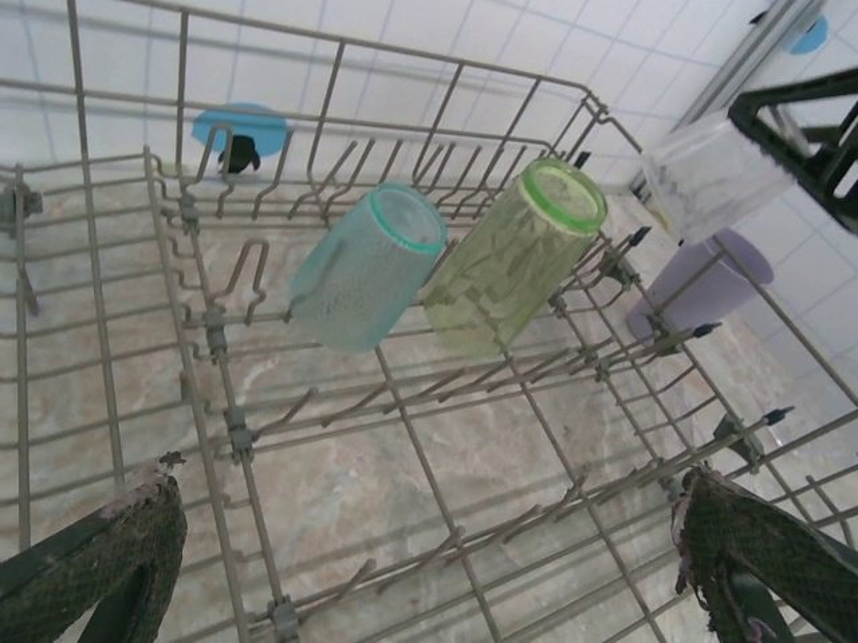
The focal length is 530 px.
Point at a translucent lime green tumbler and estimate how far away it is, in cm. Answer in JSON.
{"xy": [528, 241], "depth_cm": 33.0}
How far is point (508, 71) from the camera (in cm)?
54.5
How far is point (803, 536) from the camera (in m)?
0.069
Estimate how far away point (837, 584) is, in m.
0.061
